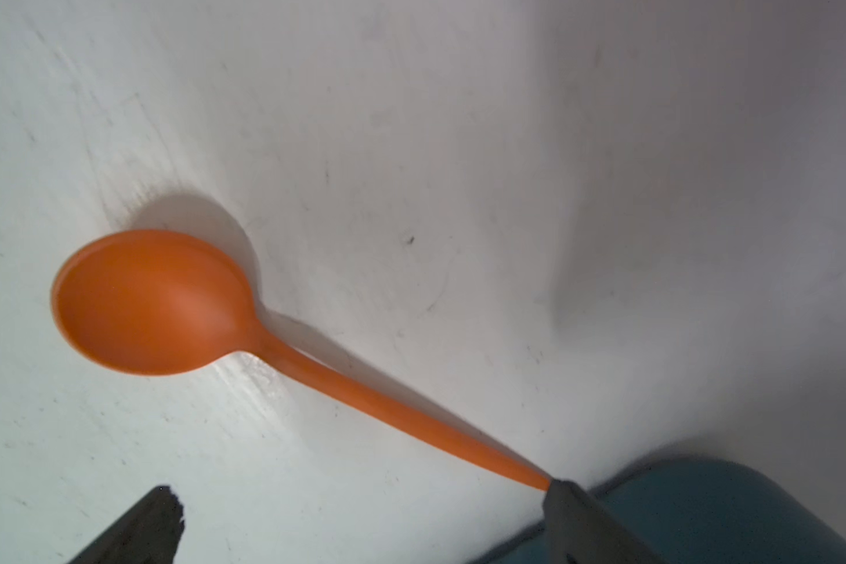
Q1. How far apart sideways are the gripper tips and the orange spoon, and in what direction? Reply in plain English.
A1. Taken left-right from the claw, the orange spoon is located 0.055 metres to the left.

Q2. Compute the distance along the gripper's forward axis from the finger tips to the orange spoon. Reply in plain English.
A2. The remaining forward travel before the fingers are even with the orange spoon is 0.024 metres.

